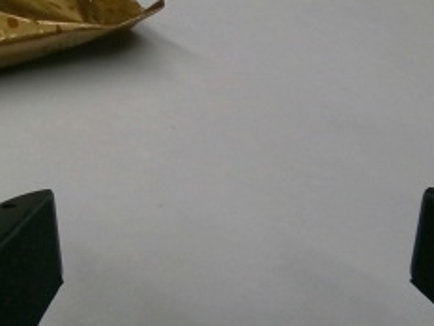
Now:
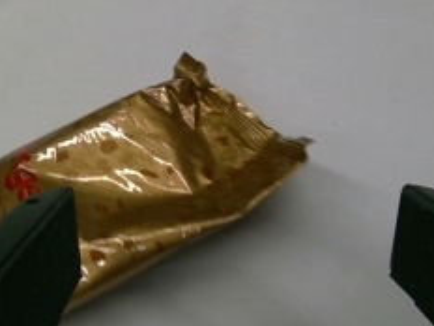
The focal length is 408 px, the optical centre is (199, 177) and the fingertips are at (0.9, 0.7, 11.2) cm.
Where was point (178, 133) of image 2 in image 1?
out of view
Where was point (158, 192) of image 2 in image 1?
[59, 14]
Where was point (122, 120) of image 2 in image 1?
out of view
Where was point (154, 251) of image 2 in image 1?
[53, 32]
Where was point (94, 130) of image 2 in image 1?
out of view
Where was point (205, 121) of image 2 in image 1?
[99, 0]
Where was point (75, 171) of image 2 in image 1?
out of view
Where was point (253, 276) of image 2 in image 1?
[102, 94]
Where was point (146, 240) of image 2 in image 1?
[48, 25]
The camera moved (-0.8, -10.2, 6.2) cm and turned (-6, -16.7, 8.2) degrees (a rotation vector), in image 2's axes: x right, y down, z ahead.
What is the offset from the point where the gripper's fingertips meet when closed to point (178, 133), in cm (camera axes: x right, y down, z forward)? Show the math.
Same point in image 1: out of view, so can't triangulate
Estimated depth ≈ 16.4 cm
Right of the camera = (x − centre x) × depth / focal length = (178 − 199) × 16.4 / 408 = -0.8 cm
Down from the camera = (y − centre y) × depth / focal length = (133 − 177) × 16.4 / 408 = -1.8 cm
Offset = (right, down, depth) − fingertips = (-0.8, -1.8, 16.4) − (0.9, 0.7, 11.2) = (-1.7, -2.5, 5.2) cm
If I closed now, would that point be between the fingertips? no
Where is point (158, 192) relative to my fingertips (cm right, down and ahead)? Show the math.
Same point in image 1: (59, 14)
Lens distortion: small
Without the rotation = (59, 14) rotated by (6, 16.7, -8.2) degrees = (155, -12)
Shift in y = -12 − 192 = -204 px
Pixels from centre = -12 − 177 = -189 px
Depth = (focal length × move down − pixels from centre × move ahead) / shift = (408 × (-10.2) − (-189) × 6.2) / (-204) = (-4161.6 − (-1171.8)) / (-204) = -2989.8 / (-204) = 14.7 cm
Right of the camera = (x − centre x) × depth / focal length = (158 − 199) × 14.7 / 408 = -1.5 cm
Down from the camera = (y − centre y) × depth / focal length = (192 − 177) × 14.7 / 408 = 0.5 cm
Offset = (right, down, depth) − fingertips = (-1.5, 0.5, 14.7) − (0.9, 0.7, 11.2) = (-2.4, -0.2, 3.5) cm
If I closed now, would that point be between the fingertips? no
